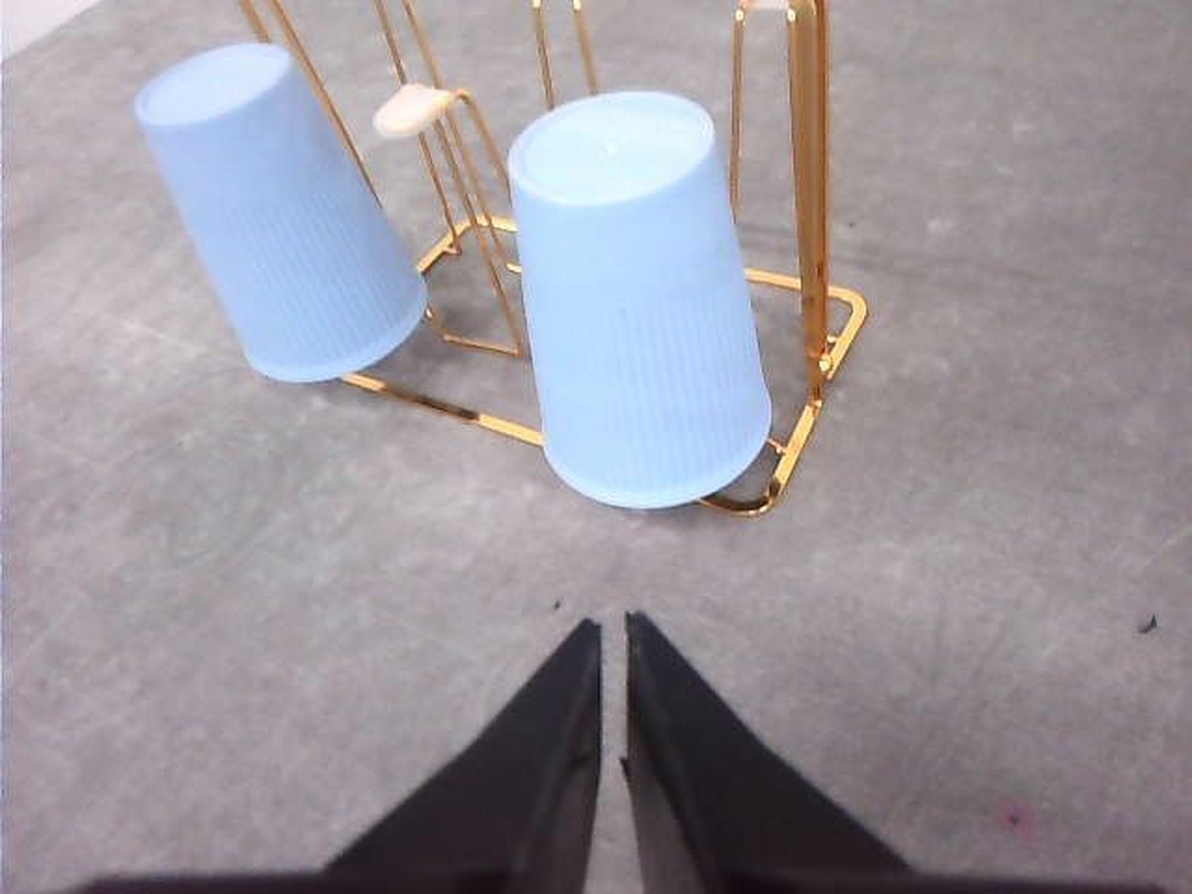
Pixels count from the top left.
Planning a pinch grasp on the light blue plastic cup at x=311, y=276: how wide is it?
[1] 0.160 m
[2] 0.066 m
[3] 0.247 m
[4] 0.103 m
2
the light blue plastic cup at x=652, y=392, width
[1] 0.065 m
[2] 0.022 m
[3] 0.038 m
1
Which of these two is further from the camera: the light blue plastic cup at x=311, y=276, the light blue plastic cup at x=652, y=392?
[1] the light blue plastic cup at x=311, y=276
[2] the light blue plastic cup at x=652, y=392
1
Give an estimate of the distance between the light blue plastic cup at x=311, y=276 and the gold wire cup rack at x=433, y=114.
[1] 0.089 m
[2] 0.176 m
1
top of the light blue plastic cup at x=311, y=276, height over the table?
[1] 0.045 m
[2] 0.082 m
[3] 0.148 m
3
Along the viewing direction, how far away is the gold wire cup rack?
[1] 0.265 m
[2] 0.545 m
1
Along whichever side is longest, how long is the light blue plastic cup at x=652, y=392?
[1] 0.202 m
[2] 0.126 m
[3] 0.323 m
2
